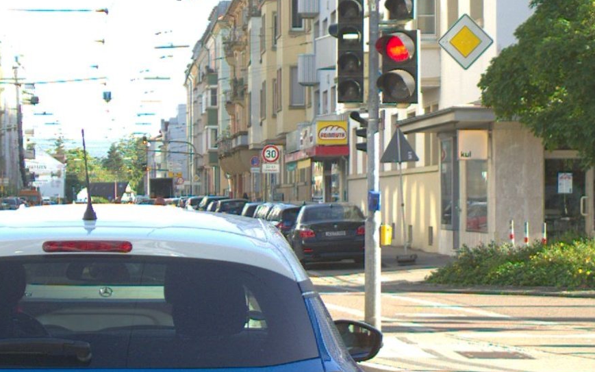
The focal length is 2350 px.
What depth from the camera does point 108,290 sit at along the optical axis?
617 cm

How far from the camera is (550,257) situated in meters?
41.3

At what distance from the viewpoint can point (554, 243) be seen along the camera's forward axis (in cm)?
4949

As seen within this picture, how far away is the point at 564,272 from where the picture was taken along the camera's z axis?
133 ft

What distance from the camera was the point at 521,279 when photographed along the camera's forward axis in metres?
40.9

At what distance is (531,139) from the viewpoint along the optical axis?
49.5 meters

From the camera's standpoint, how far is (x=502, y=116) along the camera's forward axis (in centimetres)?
4845

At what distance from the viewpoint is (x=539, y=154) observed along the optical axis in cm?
4951

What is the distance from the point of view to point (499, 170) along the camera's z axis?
175ft
